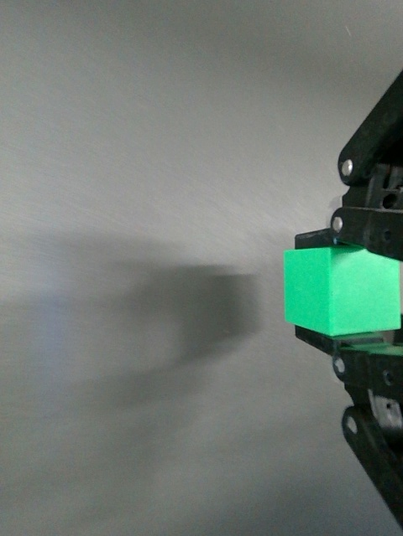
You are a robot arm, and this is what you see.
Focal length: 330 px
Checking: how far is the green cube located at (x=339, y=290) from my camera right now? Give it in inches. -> About 4.8 inches.
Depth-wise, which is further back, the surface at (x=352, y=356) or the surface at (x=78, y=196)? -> The surface at (x=78, y=196).
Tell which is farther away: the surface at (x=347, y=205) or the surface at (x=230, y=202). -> The surface at (x=230, y=202).
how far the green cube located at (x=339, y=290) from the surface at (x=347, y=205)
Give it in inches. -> About 1.3 inches.
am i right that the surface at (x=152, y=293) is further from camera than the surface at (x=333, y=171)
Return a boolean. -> False
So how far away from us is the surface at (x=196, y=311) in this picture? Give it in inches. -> About 7.4 inches.
